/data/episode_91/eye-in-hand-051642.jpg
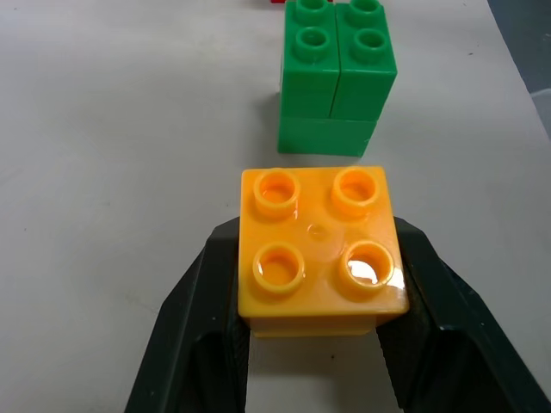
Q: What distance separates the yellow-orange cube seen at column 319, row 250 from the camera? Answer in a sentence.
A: The z-distance from the camera to the yellow-orange cube seen at column 319, row 250 is 7.1 cm.
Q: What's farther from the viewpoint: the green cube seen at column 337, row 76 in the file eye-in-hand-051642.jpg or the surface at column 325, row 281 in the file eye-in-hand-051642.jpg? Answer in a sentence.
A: From the camera's viewpoint, the farther of the green cube seen at column 337, row 76 in the file eye-in-hand-051642.jpg and the surface at column 325, row 281 in the file eye-in-hand-051642.jpg is the green cube seen at column 337, row 76 in the file eye-in-hand-051642.jpg.
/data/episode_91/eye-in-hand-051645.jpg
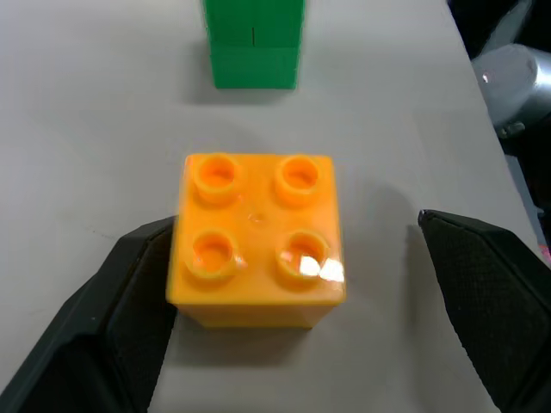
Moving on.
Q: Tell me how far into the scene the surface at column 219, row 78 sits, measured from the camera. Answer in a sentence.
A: Measured from the camera, the surface at column 219, row 78 is 12.7 cm away.
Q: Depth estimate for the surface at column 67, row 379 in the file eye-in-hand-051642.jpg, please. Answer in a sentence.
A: In camera coordinates, the surface at column 67, row 379 in the file eye-in-hand-051642.jpg has a depth of 8.8 cm.
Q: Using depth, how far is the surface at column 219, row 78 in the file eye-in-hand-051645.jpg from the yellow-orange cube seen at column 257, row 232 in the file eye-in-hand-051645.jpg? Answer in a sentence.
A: The yellow-orange cube seen at column 257, row 232 in the file eye-in-hand-051645.jpg lies at a distance from the surface at column 219, row 78 in the file eye-in-hand-051645.jpg of about 7.8 cm.
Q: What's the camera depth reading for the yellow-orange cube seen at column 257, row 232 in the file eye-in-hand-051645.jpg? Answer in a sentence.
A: The estimated depth of the yellow-orange cube seen at column 257, row 232 in the file eye-in-hand-051645.jpg from the camera is 7.4 cm.
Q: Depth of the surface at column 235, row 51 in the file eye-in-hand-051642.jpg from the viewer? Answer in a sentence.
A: The range from the camera to the surface at column 235, row 51 in the file eye-in-hand-051642.jpg is 15.3 cm.
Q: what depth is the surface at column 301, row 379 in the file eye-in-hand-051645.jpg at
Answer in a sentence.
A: The surface at column 301, row 379 in the file eye-in-hand-051645.jpg lies at roughly 8.7 cm from the camera.
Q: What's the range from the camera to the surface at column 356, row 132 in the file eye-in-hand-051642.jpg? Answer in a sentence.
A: The estimated depth of the surface at column 356, row 132 in the file eye-in-hand-051642.jpg from the camera is 11.6 cm.
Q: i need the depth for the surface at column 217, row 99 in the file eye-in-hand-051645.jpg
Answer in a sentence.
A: Looking through the camera, the surface at column 217, row 99 in the file eye-in-hand-051645.jpg is about 13.0 cm away.
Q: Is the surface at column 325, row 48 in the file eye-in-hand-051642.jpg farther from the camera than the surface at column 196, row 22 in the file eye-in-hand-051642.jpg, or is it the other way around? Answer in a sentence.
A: Of the surface at column 325, row 48 in the file eye-in-hand-051642.jpg and the surface at column 196, row 22 in the file eye-in-hand-051642.jpg, the more distant from the viewpoint is the surface at column 196, row 22 in the file eye-in-hand-051642.jpg.
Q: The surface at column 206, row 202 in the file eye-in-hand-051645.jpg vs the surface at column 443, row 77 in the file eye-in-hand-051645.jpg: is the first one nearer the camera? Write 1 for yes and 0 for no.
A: 1
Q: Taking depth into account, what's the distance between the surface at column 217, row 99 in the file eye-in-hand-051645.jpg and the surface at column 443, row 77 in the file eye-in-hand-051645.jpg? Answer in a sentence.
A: The distance of the surface at column 217, row 99 in the file eye-in-hand-051645.jpg from the surface at column 443, row 77 in the file eye-in-hand-051645.jpg is about 9.7 cm.
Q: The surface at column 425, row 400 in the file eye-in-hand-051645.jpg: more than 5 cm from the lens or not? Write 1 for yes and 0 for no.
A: 1
